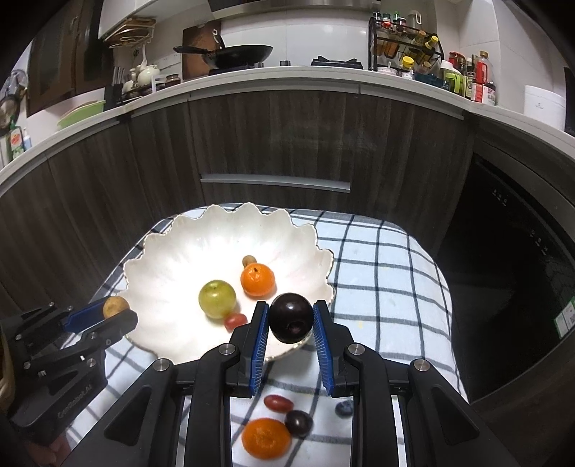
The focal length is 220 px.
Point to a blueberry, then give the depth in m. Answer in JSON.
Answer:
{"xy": [344, 408], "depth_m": 0.168}

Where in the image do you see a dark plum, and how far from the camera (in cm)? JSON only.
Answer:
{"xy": [290, 318], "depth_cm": 10.8}

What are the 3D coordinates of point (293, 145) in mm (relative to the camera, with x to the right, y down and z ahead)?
(9, -331, 663)

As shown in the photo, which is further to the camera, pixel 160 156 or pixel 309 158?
pixel 160 156

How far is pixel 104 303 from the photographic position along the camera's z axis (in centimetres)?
13.1

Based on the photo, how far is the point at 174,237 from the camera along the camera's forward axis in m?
0.32

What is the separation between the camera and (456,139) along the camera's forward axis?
1.632ft

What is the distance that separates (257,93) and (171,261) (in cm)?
57.2

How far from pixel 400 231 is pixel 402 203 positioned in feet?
1.18

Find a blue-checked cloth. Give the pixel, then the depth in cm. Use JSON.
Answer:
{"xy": [377, 280], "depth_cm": 31.4}

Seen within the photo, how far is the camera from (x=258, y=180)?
0.77m

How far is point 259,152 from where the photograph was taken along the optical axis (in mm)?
703

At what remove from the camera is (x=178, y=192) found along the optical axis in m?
0.88

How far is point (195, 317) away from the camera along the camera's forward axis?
0.26 meters

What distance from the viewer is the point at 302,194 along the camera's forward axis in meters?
0.77

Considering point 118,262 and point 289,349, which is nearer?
point 289,349

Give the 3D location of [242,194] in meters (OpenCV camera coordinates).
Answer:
(-0.187, -0.205, 0.822)

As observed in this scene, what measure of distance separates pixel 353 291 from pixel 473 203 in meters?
0.55

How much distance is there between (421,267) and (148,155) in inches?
41.72

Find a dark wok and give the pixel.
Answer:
[237, 54]

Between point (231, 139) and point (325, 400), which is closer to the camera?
point (325, 400)
